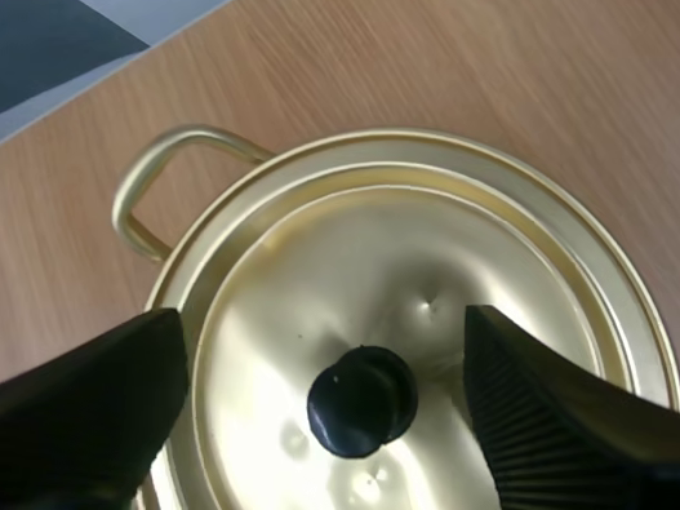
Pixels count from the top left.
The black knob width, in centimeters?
3.0 centimetres.
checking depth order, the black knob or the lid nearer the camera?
The black knob.
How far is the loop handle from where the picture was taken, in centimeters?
27.7 centimetres.
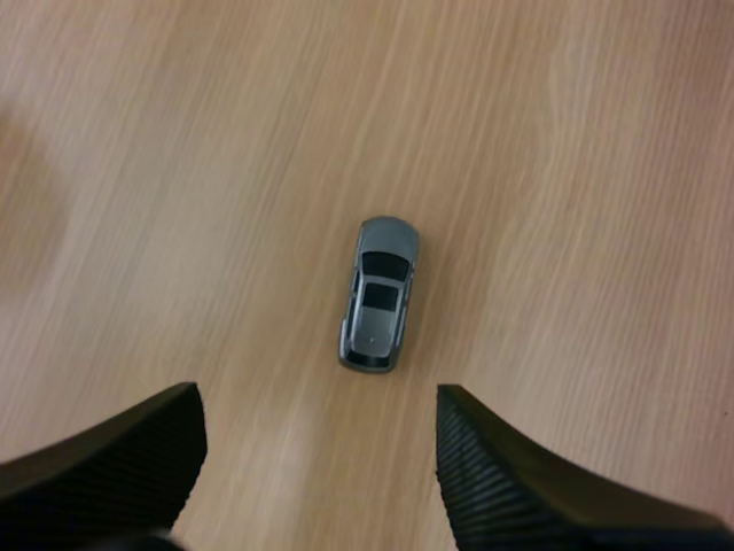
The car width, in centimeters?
2.4 centimetres.
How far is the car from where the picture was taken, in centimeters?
18.1 centimetres.
